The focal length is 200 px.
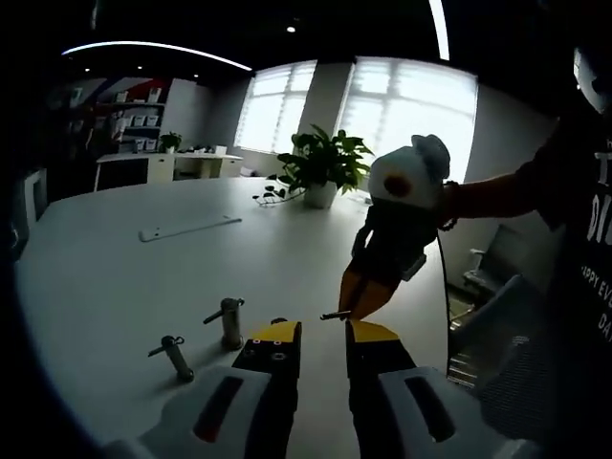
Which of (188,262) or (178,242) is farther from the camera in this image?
(178,242)

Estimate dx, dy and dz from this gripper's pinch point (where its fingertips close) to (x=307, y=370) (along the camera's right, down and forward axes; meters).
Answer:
(-0.017, 0.095, 0.074)

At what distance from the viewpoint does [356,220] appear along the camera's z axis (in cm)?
85.7

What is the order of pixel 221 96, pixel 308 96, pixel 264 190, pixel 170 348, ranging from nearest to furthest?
pixel 170 348
pixel 264 190
pixel 308 96
pixel 221 96

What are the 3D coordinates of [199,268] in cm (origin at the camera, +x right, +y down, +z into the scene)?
(-20.9, 6.1, 30.6)

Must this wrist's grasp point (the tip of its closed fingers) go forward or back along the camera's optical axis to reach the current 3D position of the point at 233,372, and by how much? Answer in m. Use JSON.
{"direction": "back", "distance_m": 0.060}

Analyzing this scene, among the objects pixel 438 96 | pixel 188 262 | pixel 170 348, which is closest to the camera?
pixel 170 348

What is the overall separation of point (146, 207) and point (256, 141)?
3.62 meters

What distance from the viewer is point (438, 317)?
32.2 centimetres

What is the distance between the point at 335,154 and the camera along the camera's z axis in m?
0.80

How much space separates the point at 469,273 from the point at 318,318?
5.860 feet

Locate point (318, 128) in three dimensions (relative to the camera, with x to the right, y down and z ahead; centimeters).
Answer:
(-0.2, -45.0, 79.2)

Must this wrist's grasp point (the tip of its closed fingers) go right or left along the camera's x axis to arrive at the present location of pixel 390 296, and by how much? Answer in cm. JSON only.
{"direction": "right", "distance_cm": 6.2}

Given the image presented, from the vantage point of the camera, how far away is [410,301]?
1.187ft

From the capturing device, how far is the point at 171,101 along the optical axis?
3160 mm

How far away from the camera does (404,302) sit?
1.171 ft

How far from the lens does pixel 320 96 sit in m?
2.52

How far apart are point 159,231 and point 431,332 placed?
1.964ft

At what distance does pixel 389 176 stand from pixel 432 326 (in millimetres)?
287

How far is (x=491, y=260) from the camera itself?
62.60 inches

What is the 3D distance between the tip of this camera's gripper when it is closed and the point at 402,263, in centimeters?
10.3

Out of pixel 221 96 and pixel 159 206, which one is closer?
pixel 159 206

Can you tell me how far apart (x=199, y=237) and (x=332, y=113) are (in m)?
2.72

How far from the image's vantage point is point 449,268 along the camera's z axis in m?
2.11

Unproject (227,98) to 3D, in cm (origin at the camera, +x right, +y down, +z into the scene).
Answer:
(-230.4, -335.5, 387.0)

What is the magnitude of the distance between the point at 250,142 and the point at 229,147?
2.349 ft

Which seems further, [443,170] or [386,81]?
[386,81]
